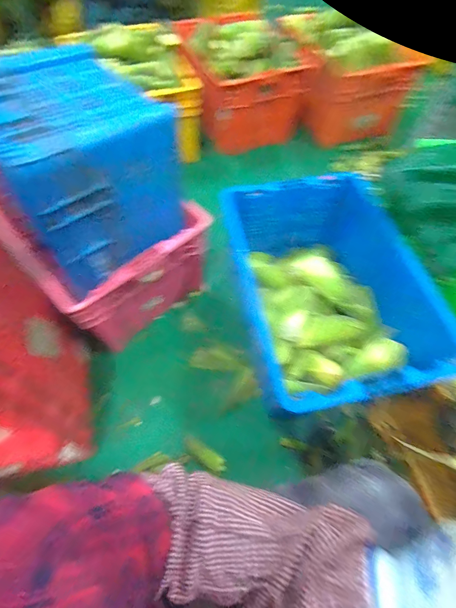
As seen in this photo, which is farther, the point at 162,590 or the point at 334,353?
the point at 334,353

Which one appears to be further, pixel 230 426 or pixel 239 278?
pixel 239 278

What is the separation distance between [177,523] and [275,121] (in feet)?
4.792

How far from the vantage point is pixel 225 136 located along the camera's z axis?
4.354ft

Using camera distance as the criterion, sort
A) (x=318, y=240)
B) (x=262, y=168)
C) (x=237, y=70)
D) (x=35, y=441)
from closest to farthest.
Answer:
(x=35, y=441), (x=318, y=240), (x=237, y=70), (x=262, y=168)

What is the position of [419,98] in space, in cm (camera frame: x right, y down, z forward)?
(83.1, -89.2, 131.3)

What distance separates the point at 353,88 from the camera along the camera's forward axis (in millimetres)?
1320

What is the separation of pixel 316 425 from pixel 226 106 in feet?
4.087

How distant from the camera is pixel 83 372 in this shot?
0.808m

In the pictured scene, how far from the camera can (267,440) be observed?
835mm

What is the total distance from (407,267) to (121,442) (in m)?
0.911

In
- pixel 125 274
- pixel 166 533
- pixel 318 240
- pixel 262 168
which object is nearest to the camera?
pixel 166 533

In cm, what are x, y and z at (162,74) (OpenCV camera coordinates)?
(-25.2, -88.1, 116.1)

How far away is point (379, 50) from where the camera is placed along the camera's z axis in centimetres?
123.7

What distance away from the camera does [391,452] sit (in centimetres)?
72.0

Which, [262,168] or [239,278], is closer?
[239,278]

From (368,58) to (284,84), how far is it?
0.375m

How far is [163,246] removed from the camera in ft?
2.350

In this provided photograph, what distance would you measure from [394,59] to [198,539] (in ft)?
5.650

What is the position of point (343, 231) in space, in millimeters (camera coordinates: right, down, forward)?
(361, -227, 946)

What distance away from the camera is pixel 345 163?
4.316 ft

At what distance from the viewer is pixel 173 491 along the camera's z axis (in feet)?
1.010

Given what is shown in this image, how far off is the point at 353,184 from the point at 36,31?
222.7 cm
